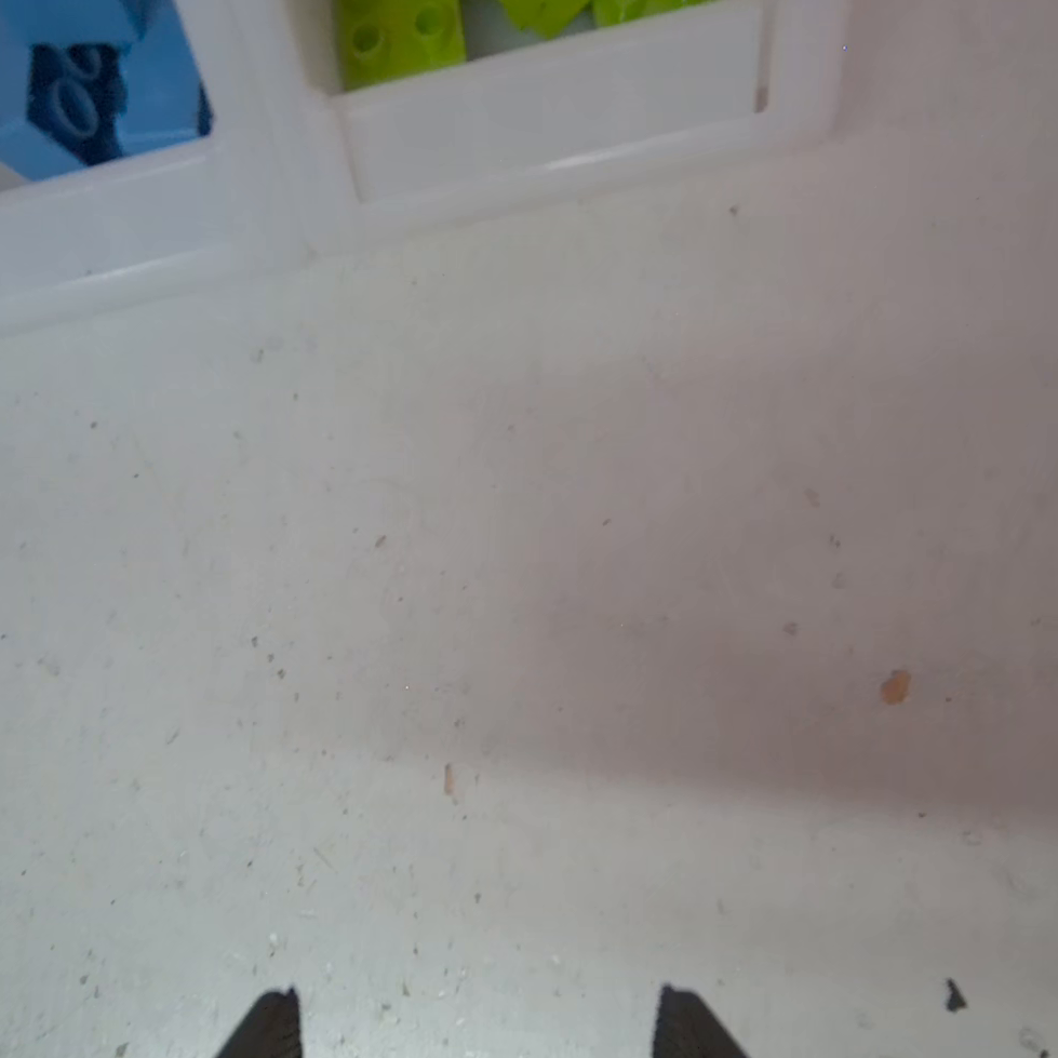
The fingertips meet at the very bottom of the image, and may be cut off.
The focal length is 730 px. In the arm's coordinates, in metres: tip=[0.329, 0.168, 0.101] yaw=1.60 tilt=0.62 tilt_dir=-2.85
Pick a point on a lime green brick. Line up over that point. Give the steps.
Lime green brick: pixel (411, 43)
Where the gripper would land: (525, 879)
Gap right in the picture ≈ -0.022 m
Gap up in the picture ≈ 0.194 m
Picture right, in the arm's axes = (cos(yaw), sin(yaw)) = (cos(1.60), sin(1.60)) = (-0.029, 1.000)
Picture up, in the arm's axes = (-sin(yaw), cos(yaw)) = (-1.000, -0.029)
Move = gap right · picture right + gap up · picture up = -0.022 · (-0.029, 1.000) + 0.194 · (-1.000, -0.029) = (-0.193, -0.028) m
New position = tip + move = (0.329, 0.168) + (-0.193, -0.028) = (0.136, 0.140) m
Length of the move = √((-0.193)² + (-0.028)²) = 0.195 m
Lined up before the move (within 0.02 m)? 0.195 ≥ 0.02, so no
